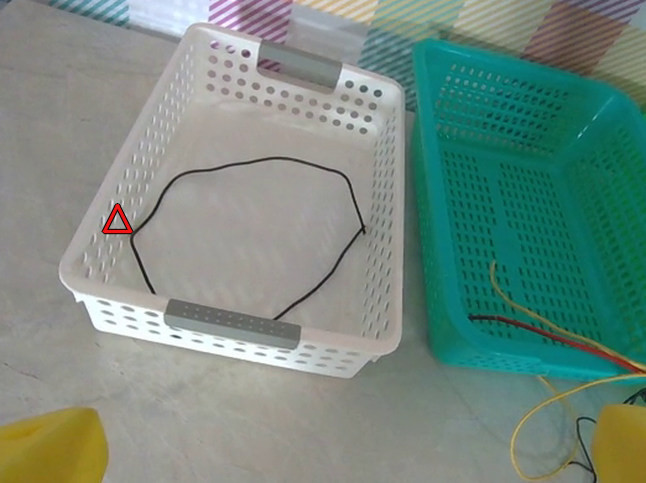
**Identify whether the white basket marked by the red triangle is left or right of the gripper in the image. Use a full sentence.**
Relative to the end effector, the white basket marked by the red triangle falls on the left.

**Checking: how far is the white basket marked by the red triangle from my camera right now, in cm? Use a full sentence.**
The white basket marked by the red triangle sits 33.7 cm from the camera.

